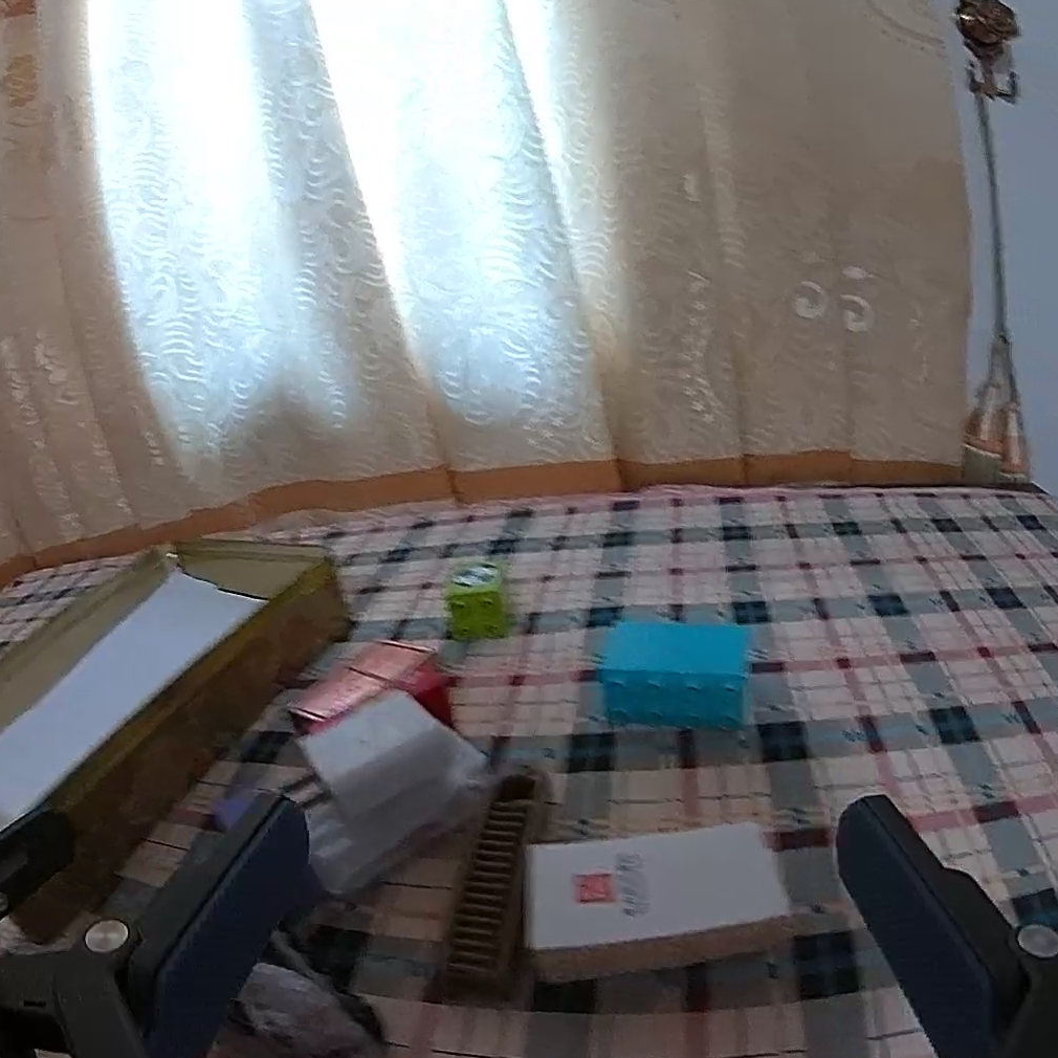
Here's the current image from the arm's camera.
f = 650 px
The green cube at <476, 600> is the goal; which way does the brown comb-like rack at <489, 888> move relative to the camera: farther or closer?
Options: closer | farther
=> farther
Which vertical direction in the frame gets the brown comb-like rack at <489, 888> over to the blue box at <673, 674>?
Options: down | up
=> up
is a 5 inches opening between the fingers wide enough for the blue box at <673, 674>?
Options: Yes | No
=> Yes
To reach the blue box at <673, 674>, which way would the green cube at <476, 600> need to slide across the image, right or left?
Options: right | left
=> right
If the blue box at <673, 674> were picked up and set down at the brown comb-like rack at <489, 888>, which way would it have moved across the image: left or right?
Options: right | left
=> left
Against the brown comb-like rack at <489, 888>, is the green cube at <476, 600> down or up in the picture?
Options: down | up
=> up
